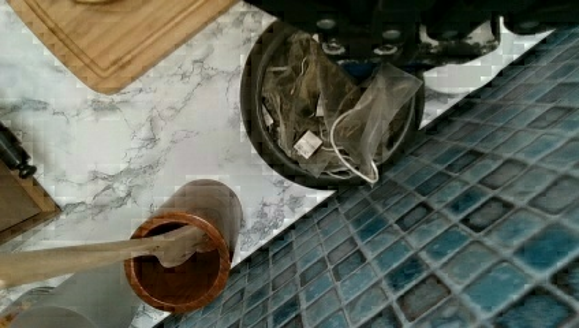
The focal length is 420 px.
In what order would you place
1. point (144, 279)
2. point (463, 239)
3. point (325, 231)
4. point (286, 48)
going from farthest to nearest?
point (325, 231)
point (144, 279)
point (286, 48)
point (463, 239)

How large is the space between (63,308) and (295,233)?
0.827 ft

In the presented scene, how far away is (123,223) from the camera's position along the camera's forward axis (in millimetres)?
505

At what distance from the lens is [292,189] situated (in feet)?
1.67

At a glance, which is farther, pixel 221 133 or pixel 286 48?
pixel 221 133

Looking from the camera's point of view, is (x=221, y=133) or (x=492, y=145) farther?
(x=221, y=133)

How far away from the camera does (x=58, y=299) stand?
1.236 ft

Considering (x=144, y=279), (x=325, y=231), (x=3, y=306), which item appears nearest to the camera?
(x=144, y=279)

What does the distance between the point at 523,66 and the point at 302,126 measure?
0.30 m

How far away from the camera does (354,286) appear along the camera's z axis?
323 millimetres

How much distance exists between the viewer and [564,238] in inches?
8.71

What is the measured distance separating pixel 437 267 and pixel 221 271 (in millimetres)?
185

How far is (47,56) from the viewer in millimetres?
469

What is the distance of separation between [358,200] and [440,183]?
0.11 meters

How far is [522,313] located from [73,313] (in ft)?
1.13

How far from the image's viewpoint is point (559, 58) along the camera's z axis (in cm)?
43.7

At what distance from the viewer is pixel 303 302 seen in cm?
35.3

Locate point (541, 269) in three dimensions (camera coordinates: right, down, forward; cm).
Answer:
(12.4, 5.6, 21.4)

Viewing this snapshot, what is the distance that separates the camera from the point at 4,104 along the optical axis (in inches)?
18.74

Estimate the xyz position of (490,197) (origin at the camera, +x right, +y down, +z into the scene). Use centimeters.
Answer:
(13.9, 2.7, 30.2)

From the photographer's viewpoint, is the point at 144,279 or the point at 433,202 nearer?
the point at 433,202

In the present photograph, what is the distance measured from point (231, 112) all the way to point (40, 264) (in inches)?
11.20

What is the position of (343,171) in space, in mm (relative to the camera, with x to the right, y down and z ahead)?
(40, 10, 354)
